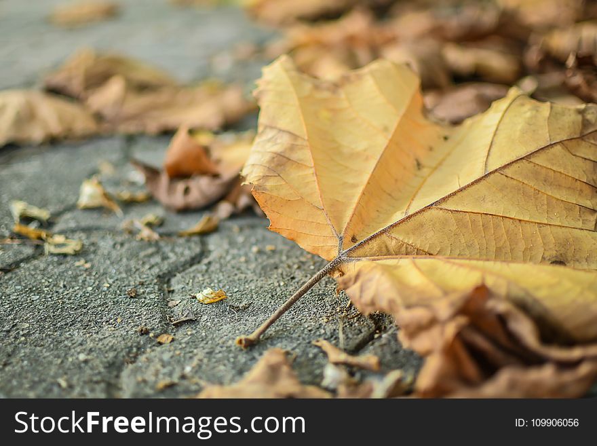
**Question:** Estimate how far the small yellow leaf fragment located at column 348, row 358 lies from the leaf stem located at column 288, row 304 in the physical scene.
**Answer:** 30 millimeters

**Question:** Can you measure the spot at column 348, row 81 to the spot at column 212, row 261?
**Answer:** 104 millimeters

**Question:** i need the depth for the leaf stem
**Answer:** 307 millimeters

